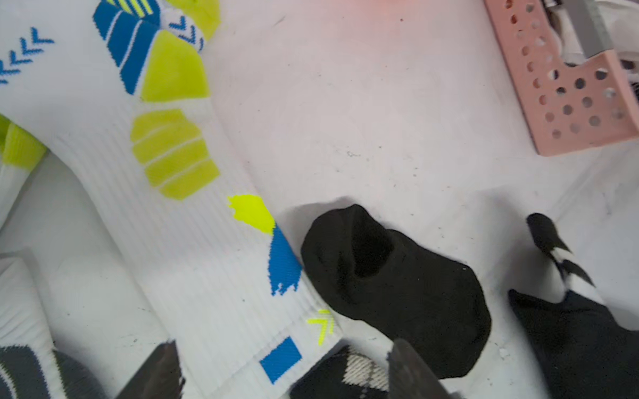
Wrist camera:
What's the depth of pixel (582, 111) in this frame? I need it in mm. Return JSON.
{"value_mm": 305}
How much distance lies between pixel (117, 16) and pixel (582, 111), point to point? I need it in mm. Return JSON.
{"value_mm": 347}
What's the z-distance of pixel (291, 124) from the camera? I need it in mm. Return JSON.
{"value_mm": 256}
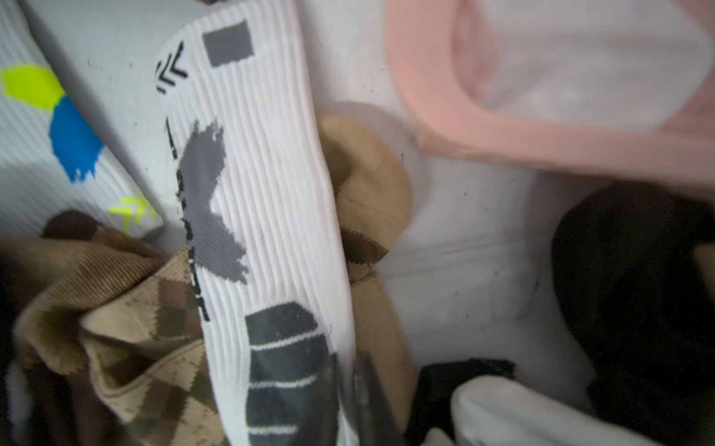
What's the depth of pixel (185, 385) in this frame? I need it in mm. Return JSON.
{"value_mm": 113}
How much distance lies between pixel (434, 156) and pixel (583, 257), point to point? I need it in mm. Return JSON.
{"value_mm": 68}
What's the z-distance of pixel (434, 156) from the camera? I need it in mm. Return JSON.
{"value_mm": 121}
